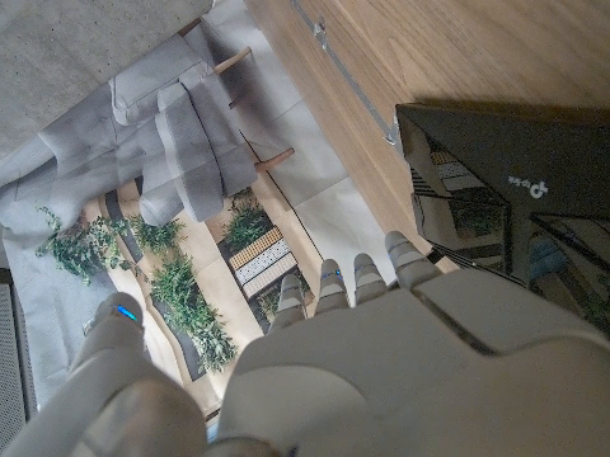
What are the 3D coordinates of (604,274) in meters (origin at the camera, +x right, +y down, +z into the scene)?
(0.124, 0.018, 0.129)

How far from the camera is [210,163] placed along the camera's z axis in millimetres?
703

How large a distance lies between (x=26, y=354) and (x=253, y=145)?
4.840 feet

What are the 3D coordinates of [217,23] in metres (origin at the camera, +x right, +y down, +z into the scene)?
(-0.263, -0.560, 0.838)

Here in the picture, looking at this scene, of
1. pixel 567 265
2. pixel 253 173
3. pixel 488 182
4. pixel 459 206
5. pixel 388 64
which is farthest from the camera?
pixel 253 173

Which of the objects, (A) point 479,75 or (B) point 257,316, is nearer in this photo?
(A) point 479,75

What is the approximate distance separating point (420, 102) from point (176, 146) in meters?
0.67

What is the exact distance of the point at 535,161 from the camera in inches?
5.59

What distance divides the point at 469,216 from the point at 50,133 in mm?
1113

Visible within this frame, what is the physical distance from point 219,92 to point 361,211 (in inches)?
19.99

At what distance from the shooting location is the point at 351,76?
0.36 metres

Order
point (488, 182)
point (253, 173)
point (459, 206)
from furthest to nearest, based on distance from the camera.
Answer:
point (253, 173), point (459, 206), point (488, 182)

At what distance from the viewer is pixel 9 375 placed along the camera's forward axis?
3.623 feet

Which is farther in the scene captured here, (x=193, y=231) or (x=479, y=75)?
(x=193, y=231)

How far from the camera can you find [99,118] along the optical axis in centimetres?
81.9

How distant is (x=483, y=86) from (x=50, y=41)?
3.533 feet

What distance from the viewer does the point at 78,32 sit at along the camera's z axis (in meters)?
0.76

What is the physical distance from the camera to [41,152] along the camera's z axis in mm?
812

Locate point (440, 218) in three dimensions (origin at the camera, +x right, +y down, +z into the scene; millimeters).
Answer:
(110, -7, 244)

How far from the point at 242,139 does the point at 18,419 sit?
1.43 metres

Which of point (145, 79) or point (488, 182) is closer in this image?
point (488, 182)

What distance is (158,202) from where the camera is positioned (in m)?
0.64

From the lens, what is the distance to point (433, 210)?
9.75 inches
